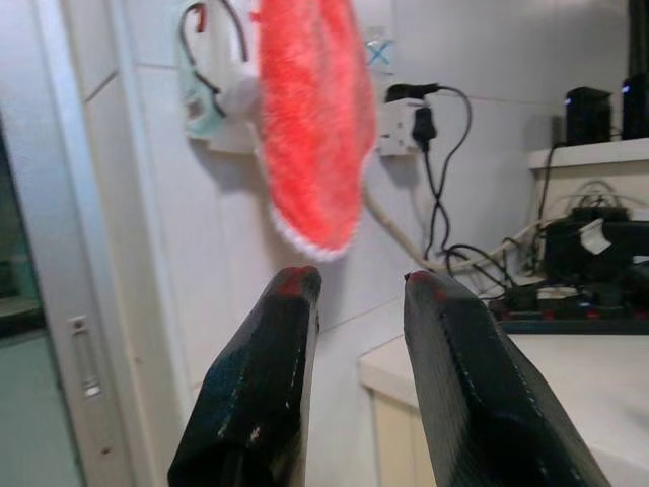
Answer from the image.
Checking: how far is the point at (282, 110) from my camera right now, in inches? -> 12.3 inches.
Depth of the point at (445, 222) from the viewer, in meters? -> 0.642 meters.
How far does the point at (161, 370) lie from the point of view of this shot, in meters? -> 0.421 meters.
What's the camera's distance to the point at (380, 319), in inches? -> 22.4 inches.
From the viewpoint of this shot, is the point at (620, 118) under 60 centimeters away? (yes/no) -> No.
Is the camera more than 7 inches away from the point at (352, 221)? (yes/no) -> Yes.
